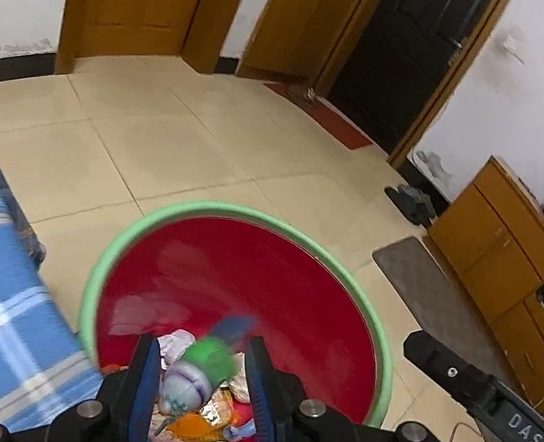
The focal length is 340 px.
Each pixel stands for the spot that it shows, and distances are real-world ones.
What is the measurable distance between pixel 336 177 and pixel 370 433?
168.4 cm

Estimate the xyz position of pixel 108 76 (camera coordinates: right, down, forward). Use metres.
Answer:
(-0.794, -0.770, 1.483)

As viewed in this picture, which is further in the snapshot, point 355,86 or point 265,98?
point 355,86

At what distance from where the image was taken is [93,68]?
58.67 inches

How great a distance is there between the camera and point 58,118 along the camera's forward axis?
43.59 inches

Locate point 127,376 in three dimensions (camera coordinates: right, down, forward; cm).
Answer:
(-3.9, 4.3, 8.1)

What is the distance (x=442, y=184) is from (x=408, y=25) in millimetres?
1163

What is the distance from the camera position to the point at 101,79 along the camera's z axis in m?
1.44

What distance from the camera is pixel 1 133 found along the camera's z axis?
0.92 metres

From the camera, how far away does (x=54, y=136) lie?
3.393ft

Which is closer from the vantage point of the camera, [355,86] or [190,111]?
[190,111]

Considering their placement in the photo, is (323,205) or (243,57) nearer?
(323,205)

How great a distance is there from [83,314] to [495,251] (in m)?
1.65

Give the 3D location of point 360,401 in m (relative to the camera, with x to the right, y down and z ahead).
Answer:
(0.078, 0.142, 0.242)

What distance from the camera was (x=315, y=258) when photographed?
0.32 metres

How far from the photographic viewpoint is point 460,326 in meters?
1.33

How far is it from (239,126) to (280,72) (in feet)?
3.21

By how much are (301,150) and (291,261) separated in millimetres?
1468

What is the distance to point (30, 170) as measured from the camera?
88.3 cm

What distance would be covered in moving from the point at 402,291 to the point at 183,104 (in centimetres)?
130.1

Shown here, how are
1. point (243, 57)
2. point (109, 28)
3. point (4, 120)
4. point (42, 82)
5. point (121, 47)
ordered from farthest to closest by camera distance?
point (243, 57) > point (121, 47) > point (109, 28) > point (42, 82) > point (4, 120)

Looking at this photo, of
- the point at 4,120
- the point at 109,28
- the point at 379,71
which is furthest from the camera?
the point at 379,71

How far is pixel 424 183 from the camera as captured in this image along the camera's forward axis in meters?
2.11
